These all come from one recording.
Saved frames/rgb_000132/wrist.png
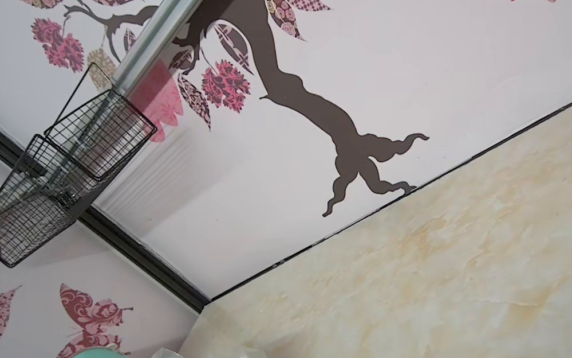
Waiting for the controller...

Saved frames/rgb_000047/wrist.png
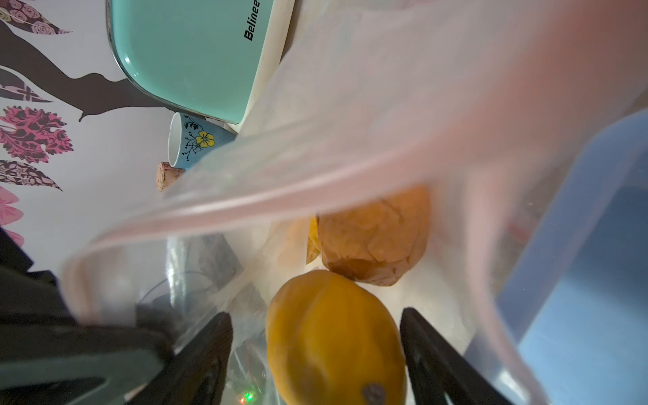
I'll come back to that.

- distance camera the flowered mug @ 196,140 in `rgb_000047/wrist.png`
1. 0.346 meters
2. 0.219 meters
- 1
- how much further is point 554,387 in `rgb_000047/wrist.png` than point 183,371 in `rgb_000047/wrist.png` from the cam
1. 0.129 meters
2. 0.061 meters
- 2
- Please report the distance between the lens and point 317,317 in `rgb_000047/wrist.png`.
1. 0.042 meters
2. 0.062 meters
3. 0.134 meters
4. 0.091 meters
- 4
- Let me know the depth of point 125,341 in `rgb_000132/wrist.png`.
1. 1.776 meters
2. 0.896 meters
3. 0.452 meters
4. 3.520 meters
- 2
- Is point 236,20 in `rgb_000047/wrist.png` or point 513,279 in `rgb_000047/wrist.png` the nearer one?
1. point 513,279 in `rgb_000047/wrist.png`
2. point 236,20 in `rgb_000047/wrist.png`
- 1
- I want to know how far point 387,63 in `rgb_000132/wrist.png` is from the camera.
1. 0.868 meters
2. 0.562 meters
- 2
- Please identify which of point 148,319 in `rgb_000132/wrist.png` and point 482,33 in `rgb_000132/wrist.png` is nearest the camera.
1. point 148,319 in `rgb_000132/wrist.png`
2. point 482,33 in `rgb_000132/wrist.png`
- 2
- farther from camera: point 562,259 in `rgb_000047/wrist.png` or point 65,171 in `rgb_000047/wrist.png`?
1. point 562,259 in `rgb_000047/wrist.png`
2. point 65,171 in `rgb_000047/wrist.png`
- 2
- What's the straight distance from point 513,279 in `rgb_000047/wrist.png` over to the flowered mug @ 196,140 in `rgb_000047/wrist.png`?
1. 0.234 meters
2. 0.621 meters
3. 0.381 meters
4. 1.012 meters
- 3
